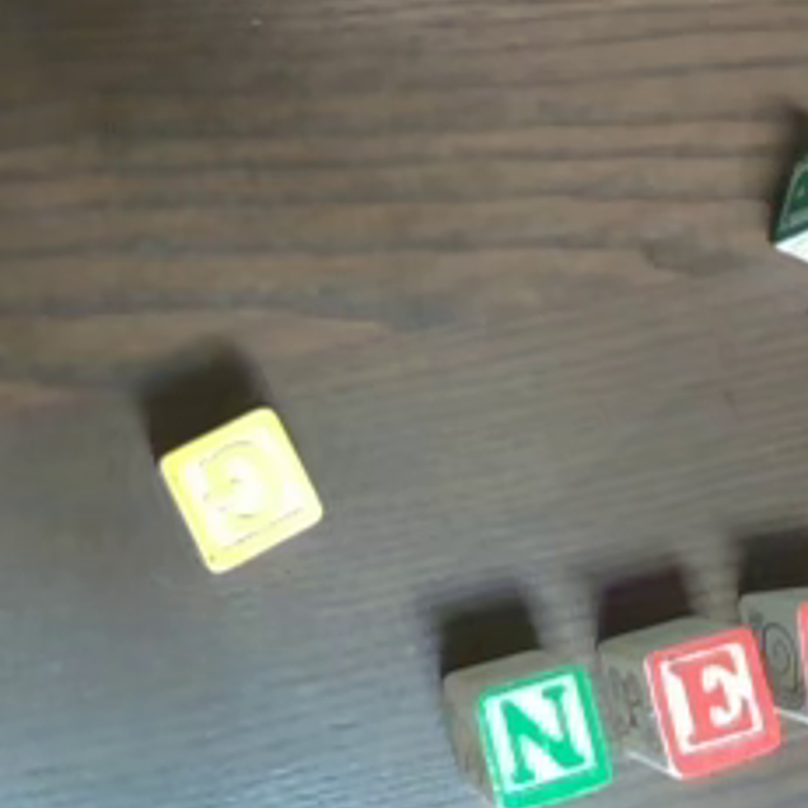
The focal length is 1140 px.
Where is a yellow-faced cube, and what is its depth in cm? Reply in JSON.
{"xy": [236, 480], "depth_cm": 27.1}
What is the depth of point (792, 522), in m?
0.325
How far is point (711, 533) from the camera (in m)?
0.320
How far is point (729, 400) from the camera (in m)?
0.329
